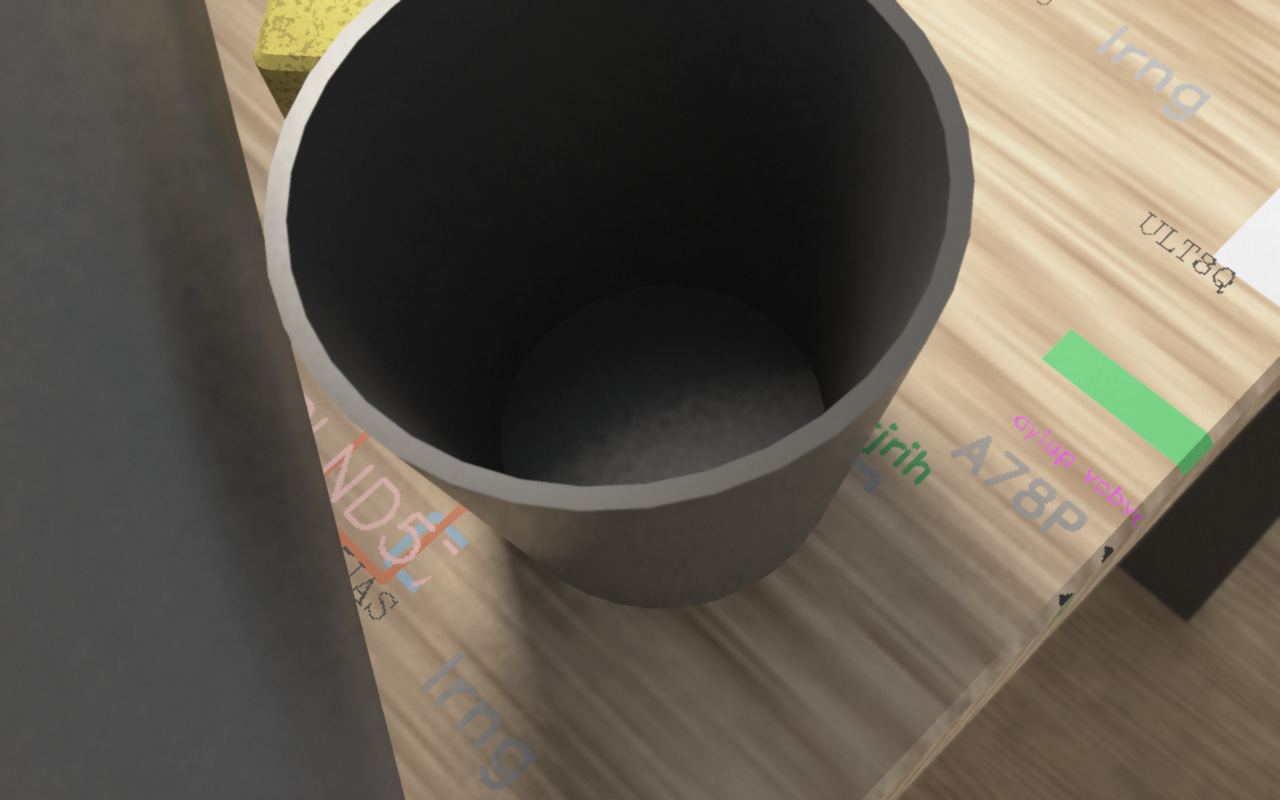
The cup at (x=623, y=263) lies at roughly 27.2 centimetres from the camera.
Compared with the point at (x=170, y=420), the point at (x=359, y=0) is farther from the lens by 9.5 centimetres.
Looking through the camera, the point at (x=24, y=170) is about 15.6 centimetres away.
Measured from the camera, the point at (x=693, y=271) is 27.3 centimetres away.
